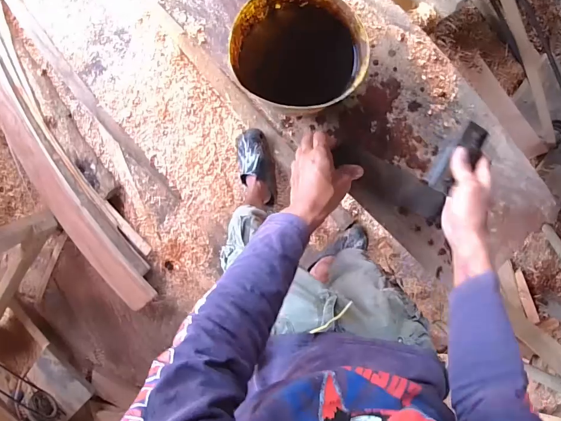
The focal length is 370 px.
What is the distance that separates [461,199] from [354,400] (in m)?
0.28

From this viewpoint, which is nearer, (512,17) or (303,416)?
(303,416)

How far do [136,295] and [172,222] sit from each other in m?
0.34

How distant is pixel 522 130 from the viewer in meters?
0.96

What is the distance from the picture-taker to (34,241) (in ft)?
3.98

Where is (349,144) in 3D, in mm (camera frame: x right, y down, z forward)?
(111, -108, 589)

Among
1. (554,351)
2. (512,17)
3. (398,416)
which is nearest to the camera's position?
(398,416)

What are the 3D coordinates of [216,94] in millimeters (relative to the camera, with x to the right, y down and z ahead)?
(-243, -408, 1279)

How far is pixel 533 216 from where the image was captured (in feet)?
1.95

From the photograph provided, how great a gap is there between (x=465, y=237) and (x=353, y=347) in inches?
8.43

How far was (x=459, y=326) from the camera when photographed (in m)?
0.40

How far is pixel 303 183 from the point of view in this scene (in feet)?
1.65

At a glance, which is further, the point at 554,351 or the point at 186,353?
the point at 554,351

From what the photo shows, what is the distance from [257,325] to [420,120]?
420 millimetres

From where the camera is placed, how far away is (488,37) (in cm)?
115.9

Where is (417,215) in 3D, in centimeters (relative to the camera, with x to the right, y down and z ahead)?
(23.5, 1.1, 60.8)

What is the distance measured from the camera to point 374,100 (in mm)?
569

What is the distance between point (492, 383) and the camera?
1.150 ft

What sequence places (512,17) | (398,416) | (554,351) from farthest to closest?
(554,351)
(512,17)
(398,416)

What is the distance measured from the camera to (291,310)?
1.922ft

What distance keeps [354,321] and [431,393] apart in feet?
0.58

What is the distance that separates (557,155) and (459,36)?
57.5cm
